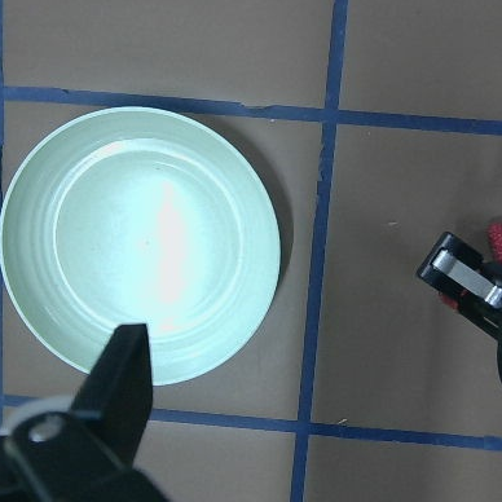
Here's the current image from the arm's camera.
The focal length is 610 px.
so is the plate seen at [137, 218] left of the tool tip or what yes
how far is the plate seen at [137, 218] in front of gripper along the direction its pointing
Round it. Something like 11in.
